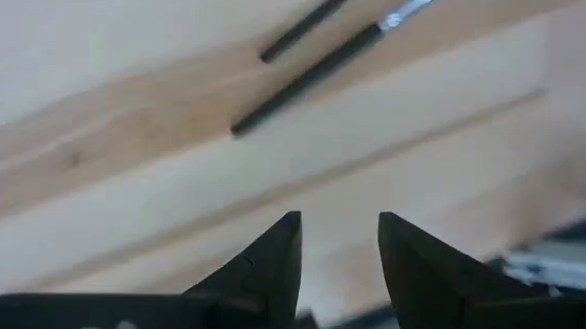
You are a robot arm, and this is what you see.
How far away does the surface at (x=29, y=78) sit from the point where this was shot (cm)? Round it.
Close to 13 cm.
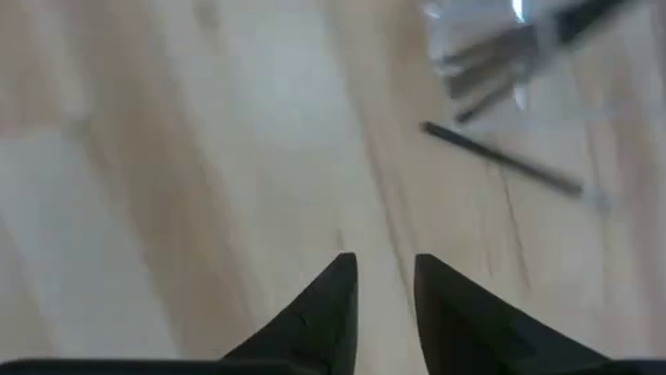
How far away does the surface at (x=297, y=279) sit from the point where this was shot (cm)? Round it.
Close to 21 cm.
